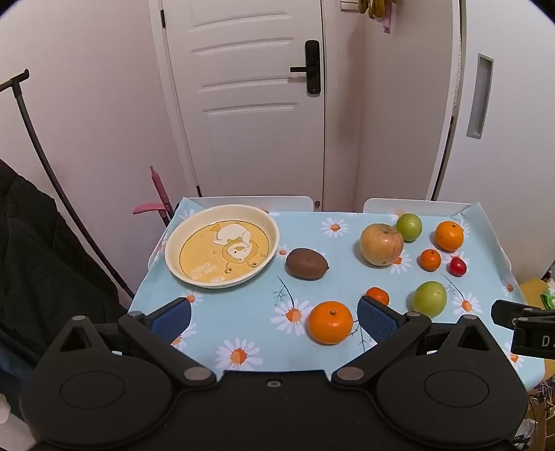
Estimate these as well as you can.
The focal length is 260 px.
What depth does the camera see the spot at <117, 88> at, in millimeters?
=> 758 millimeters
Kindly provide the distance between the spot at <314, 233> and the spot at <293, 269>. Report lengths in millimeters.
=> 112 millimeters
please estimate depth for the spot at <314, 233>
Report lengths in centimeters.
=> 47.5 centimeters
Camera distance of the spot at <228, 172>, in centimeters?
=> 143.9 centimeters
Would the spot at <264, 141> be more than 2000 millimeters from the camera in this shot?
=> no
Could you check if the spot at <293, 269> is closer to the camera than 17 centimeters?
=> no
